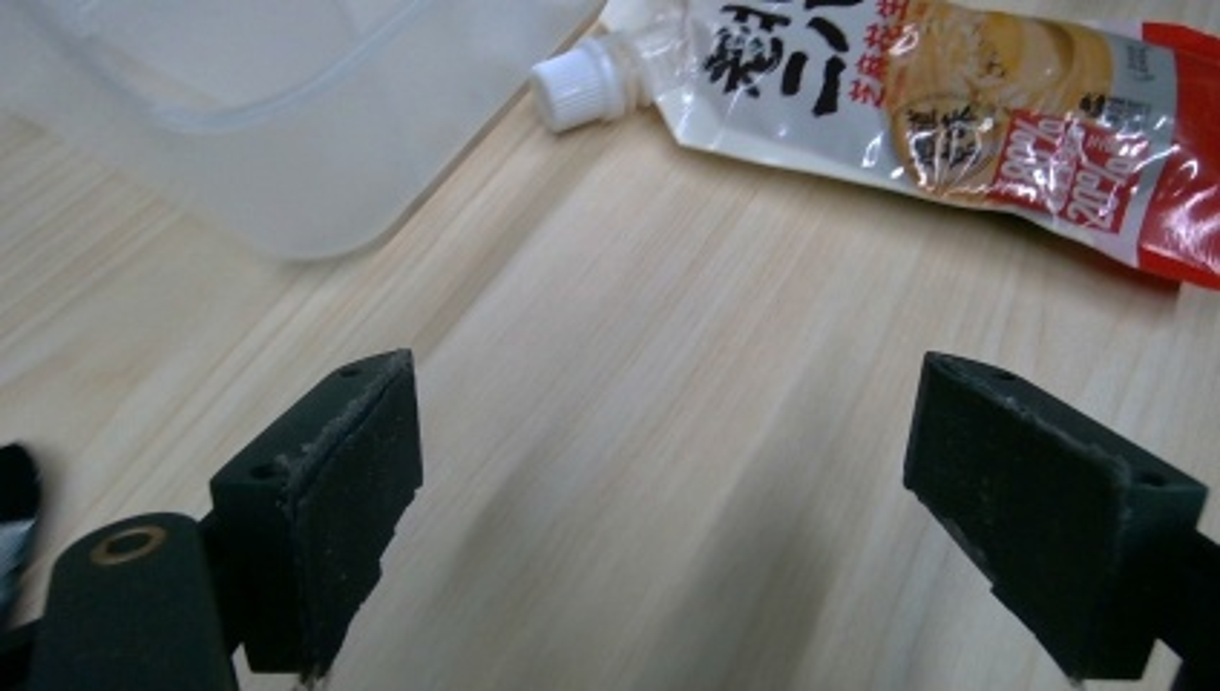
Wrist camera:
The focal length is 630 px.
If a robot asked for the item further left, in the camera's view, chose wrongly, which did it take, the white cap located at 576,84 or the packet located at 1034,119?
[1] the white cap [2] the packet

2

If you extend the line from the packet located at 1034,119 through the white cap located at 576,84 beyond the white cap located at 576,84, does it keep heading left or right horizontally?
[1] right [2] left

2

